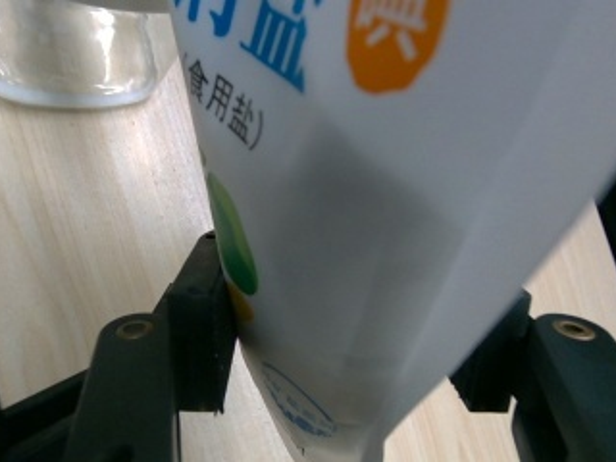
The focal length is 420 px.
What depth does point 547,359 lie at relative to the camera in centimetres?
6.5

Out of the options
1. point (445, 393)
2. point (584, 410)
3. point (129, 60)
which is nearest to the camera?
point (584, 410)

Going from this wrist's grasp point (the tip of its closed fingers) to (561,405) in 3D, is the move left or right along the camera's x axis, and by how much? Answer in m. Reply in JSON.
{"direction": "right", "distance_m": 0.030}

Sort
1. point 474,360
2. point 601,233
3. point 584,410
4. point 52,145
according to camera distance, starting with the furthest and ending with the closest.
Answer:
1. point 601,233
2. point 52,145
3. point 474,360
4. point 584,410

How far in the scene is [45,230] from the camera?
148 mm

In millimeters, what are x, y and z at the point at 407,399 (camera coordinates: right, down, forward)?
(16, 27, 67)

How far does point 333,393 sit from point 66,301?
12.0 cm

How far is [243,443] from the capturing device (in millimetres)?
177

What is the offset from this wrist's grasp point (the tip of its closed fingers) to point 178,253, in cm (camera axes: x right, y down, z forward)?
(-6.0, 0.3, 6.4)

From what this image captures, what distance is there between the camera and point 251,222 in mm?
65

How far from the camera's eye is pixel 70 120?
0.160 meters

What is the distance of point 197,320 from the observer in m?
0.073

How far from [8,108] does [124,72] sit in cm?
4.8

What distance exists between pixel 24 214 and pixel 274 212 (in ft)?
0.420

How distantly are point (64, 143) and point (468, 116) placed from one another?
161mm

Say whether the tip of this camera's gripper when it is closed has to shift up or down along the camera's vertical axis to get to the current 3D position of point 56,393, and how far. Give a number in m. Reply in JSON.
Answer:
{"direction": "down", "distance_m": 0.019}

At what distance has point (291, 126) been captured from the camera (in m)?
0.052

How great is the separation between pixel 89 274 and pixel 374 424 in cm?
12.5

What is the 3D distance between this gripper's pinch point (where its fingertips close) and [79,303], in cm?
9.8

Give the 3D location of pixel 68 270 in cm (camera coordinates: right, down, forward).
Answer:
(-8.8, 1.5, 15.0)

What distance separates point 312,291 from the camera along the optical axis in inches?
2.47

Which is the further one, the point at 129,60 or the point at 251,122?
the point at 129,60

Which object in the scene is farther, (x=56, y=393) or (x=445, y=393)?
(x=445, y=393)

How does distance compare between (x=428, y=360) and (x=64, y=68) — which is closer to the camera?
(x=428, y=360)

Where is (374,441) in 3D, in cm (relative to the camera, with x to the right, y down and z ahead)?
(1.2, 3.8, 7.6)

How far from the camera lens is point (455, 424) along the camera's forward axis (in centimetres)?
26.0

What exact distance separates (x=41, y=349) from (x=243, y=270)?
0.111m
